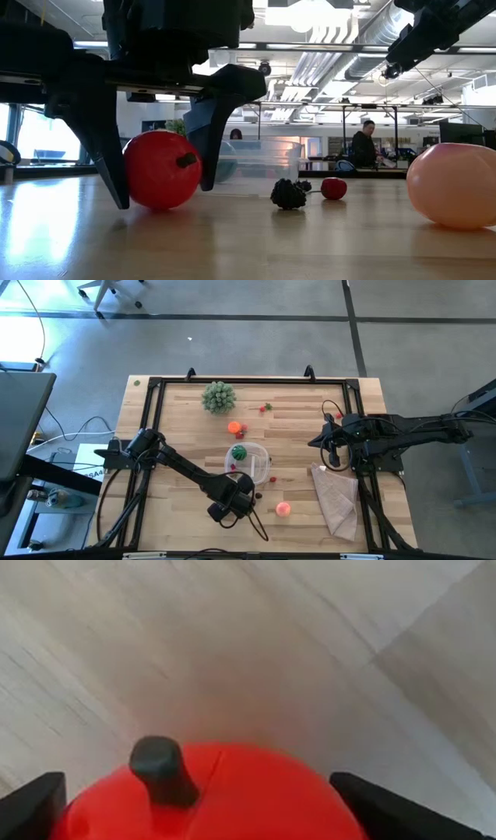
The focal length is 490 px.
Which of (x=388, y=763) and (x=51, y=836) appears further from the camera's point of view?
(x=388, y=763)

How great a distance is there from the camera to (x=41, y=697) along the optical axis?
0.109m

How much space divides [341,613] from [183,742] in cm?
4.5

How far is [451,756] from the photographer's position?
4.52 inches

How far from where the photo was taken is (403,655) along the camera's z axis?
11.0cm

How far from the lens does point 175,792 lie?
0.236 ft

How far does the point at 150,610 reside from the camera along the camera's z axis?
0.106 m

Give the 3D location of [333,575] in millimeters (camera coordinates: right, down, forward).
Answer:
(17, -26, 107)

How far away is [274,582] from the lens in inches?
4.19

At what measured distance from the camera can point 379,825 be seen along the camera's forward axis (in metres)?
0.091

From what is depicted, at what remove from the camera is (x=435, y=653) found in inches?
4.35

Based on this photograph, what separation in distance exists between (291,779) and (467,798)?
52 millimetres

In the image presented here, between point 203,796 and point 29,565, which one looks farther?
point 29,565

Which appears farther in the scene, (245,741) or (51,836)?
(245,741)

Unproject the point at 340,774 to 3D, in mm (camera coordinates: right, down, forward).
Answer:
(20, 16, 111)

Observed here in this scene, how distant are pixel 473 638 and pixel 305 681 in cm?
3.5

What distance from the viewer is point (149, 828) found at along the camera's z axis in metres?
0.071

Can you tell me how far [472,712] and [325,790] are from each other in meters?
0.045

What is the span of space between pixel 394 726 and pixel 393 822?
31mm

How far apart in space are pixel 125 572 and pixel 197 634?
21 mm

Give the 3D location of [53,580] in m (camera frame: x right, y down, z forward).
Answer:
(-0.044, -0.027, 0.104)
